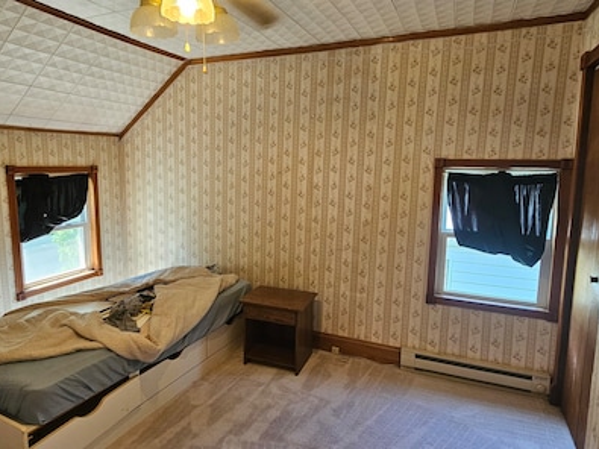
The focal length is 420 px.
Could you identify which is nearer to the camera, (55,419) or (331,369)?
(55,419)

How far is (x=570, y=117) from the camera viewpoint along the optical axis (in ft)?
9.03

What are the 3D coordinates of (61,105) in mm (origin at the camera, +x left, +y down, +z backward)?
(1918, -957, -3290)

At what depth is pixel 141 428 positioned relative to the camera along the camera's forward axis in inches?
96.2

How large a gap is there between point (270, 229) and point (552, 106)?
2.20m

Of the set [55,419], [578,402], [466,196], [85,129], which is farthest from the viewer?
[85,129]

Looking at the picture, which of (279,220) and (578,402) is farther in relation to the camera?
(279,220)

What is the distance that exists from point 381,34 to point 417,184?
1.10 m

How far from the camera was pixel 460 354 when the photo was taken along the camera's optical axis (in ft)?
10.5

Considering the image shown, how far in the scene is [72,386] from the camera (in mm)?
2046

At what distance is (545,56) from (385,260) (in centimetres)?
169

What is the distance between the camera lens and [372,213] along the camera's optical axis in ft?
10.8

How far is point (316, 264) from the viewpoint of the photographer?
353 centimetres

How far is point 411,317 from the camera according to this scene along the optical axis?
328cm

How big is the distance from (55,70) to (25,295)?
1885 millimetres

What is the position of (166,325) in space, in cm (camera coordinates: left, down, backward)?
(85, 64, -264)

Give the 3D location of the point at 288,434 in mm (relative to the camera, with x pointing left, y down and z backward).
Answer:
(66, 1228, -2465)

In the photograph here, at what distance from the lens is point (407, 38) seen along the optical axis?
305 centimetres

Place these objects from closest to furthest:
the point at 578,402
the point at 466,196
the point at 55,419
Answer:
the point at 55,419 → the point at 578,402 → the point at 466,196

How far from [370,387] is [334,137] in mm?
1879

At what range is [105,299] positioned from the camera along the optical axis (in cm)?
312

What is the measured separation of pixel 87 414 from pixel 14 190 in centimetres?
210

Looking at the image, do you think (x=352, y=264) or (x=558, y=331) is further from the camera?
(x=352, y=264)
